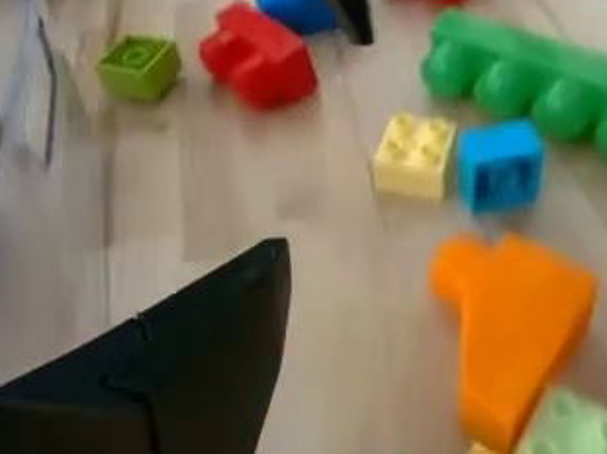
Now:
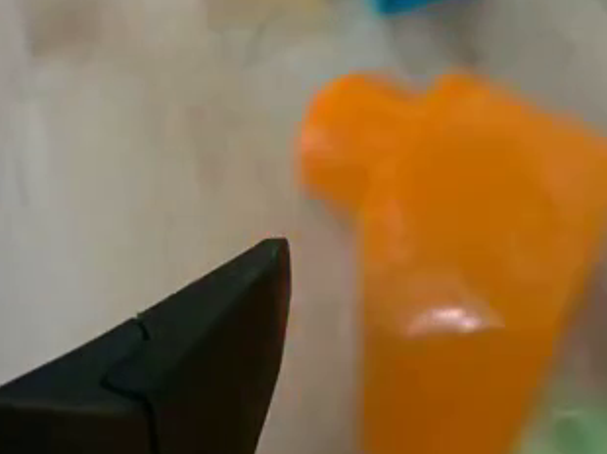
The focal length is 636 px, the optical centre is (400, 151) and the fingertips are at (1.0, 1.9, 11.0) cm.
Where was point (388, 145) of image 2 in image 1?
[475, 272]
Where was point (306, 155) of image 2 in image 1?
[432, 274]
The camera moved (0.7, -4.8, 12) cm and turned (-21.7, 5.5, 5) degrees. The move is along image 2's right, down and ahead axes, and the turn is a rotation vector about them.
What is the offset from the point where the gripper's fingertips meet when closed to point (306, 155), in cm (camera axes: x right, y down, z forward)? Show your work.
In image 1: (432, 274)
Lens distortion: small
With the camera's turn undone = (432, 274) rotated by (21.7, -5.5, -5) degrees = (370, 30)
Shift in y = 30 − 155 = -125 px
Pixels from centre = 30 − 151 = -121 px
Depth = (focal length × move down − pixels from centre × move ahead) ÷ shift = (636 × (-4.8) − (-121) × 12) ÷ (-125) = (-3052.8 − (-1452)) ÷ (-125) = -1600.8 ÷ (-125) = 12.8 cm
Right of the camera = (x − centre x) × depth ÷ focal length = (306 − 400) × 12.8 ÷ 636 = -1.9 cm
Down from the camera = (y − centre y) × depth ÷ focal length = (155 − 151) × 12.8 ÷ 636 = 0.1 cm
From the fingertips = (right, down, depth) − fingertips = (-1.9, 0.1, 12.8) − (1.0, 1.9, 11.0) = (-2.9, -1.8, 1.8) cm
If I closed now, would that point be between the fingertips? no
